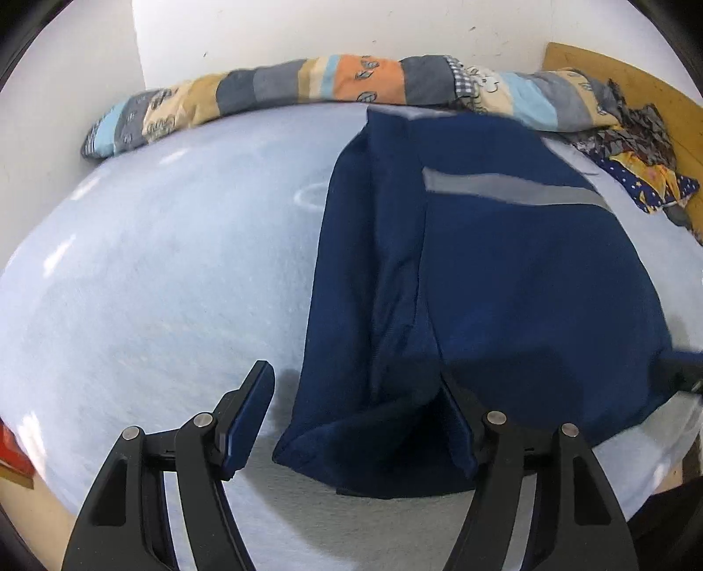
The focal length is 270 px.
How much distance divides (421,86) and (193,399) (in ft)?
2.232

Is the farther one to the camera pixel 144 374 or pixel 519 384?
pixel 144 374

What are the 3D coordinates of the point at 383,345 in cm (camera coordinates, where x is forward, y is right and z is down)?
(12.3, 1.6, 2.4)

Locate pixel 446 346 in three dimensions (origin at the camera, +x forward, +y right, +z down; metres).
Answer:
(0.120, 0.046, 0.025)

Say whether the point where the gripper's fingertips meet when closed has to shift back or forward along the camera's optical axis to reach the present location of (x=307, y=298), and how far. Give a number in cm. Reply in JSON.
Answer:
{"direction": "forward", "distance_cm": 3.3}

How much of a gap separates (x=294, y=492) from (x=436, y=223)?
166mm

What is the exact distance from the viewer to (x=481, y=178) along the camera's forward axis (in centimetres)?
17.7

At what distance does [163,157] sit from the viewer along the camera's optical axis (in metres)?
0.403

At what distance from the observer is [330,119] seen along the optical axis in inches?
17.06

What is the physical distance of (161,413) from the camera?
4.51 inches

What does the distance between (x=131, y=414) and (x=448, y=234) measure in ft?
0.728

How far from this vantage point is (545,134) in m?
0.479

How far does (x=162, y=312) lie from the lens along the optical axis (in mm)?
158

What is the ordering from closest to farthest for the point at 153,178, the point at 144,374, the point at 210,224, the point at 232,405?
the point at 232,405 < the point at 144,374 < the point at 210,224 < the point at 153,178

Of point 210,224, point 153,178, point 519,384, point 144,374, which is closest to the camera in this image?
point 519,384

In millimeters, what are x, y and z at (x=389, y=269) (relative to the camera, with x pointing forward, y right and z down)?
(141, 21, -13)

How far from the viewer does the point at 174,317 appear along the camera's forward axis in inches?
6.11

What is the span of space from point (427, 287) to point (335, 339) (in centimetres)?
5.4

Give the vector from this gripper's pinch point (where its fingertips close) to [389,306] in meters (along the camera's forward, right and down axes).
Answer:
(0.002, 0.020, -0.028)

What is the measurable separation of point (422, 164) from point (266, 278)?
144mm

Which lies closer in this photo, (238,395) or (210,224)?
(238,395)

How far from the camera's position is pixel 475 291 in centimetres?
13.2

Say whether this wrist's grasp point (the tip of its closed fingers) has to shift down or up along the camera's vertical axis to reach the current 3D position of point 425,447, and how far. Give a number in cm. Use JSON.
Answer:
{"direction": "down", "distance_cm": 2.9}

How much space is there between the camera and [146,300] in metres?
0.165

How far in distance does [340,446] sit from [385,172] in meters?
0.172

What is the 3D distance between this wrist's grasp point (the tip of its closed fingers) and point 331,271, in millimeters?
50

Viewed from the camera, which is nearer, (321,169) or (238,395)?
(238,395)
